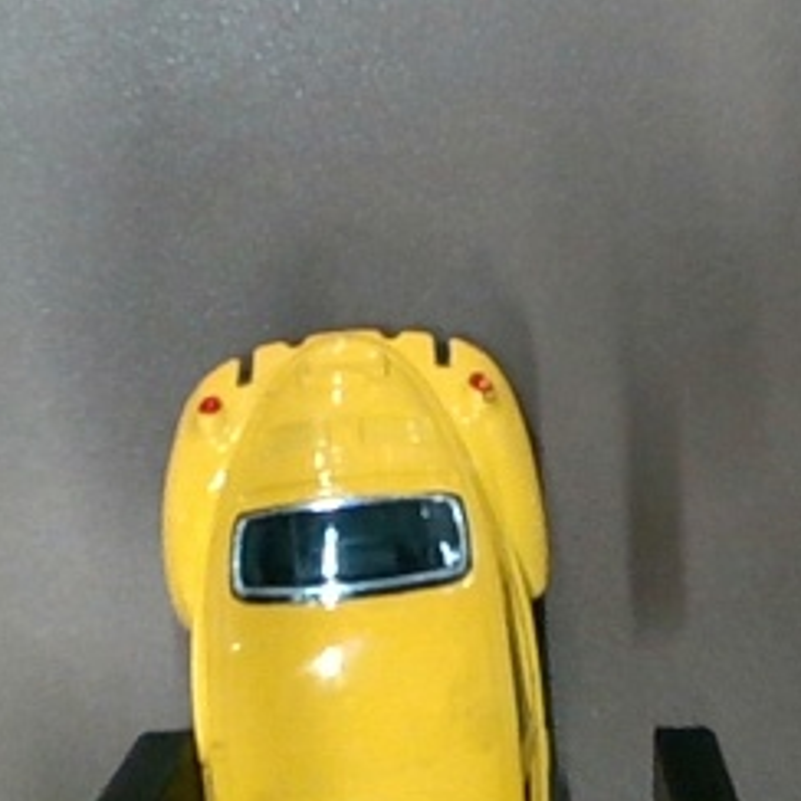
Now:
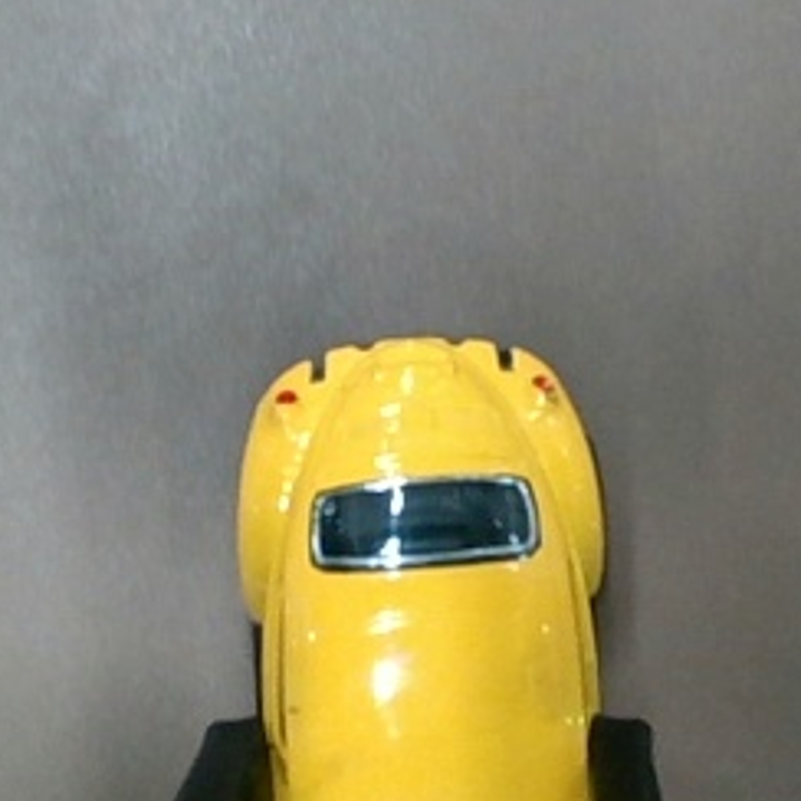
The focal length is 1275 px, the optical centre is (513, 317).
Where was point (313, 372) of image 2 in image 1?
moved
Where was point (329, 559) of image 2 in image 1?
moved
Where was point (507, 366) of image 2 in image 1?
moved
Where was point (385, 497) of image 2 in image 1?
moved
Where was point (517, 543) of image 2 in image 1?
moved
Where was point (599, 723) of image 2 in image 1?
on the gripper
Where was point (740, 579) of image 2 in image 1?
out of view
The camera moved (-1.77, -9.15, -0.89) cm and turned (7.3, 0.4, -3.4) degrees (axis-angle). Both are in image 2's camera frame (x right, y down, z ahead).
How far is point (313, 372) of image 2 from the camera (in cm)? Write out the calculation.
In image 1: it moved, so can't triangulate
Estimated depth ≈ 15.6 cm
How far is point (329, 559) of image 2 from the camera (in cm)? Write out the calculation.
In image 1: it moved, so can't triangulate
Estimated depth ≈ 14.0 cm
